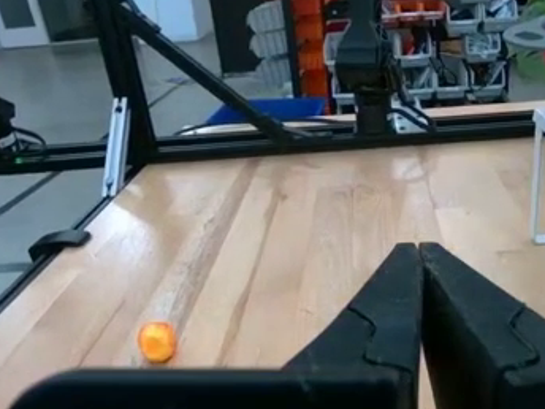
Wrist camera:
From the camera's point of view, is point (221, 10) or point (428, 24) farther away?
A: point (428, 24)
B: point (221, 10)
B
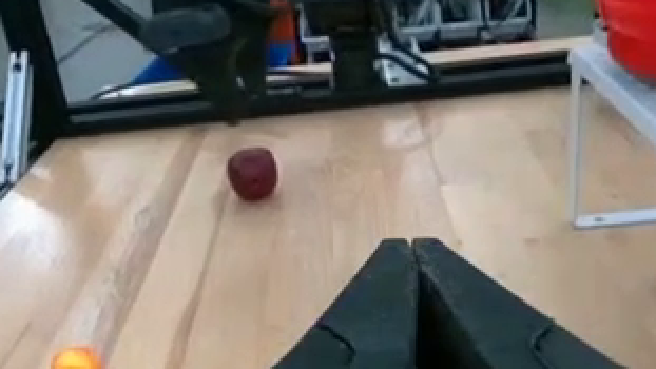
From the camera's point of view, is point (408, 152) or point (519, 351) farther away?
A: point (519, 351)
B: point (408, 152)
B
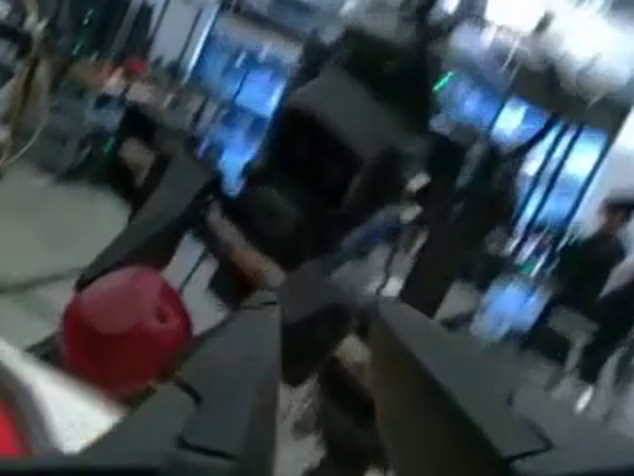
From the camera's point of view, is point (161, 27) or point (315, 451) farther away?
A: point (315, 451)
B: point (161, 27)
B
